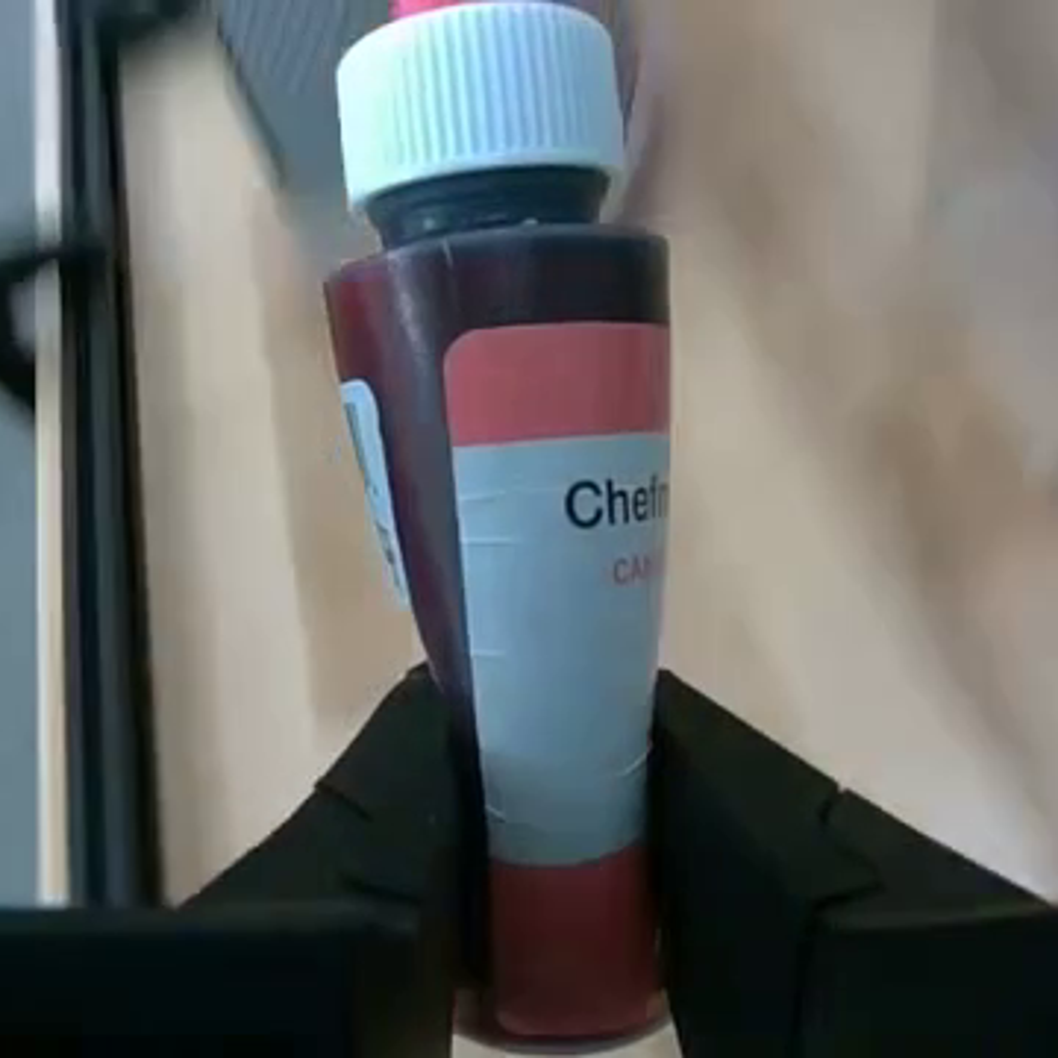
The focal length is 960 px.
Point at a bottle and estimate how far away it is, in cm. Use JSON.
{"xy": [501, 318], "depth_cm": 7.8}
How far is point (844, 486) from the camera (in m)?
0.26
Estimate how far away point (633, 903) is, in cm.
8.7
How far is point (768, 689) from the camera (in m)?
0.25
